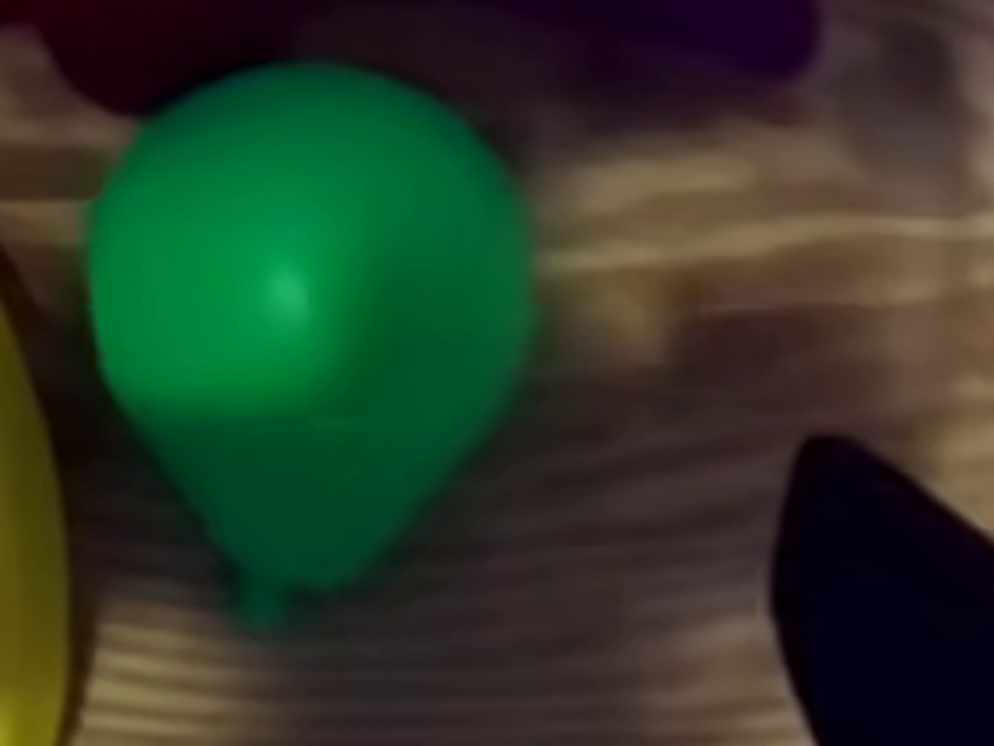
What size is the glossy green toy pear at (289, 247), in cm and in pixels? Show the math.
Real size ~ 6.5 cm
Endpoints: (199, 91), (431, 491)
Apparent size = sqrt((431 - 199)**2 + (491 - 91)**2) = 462 px
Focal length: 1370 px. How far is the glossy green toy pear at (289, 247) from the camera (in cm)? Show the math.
Distance from the camera = focal length * real size / apparent size = 1370 * 6.5 / 462 = 19.3 cm
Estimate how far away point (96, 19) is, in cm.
19.3
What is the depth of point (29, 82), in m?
0.229
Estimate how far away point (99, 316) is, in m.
0.185
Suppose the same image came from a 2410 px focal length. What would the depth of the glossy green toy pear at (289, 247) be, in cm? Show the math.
Distance from the camera = focal length * real size / apparent size = 2410 * 6.5 / 462 = 33.9 cm
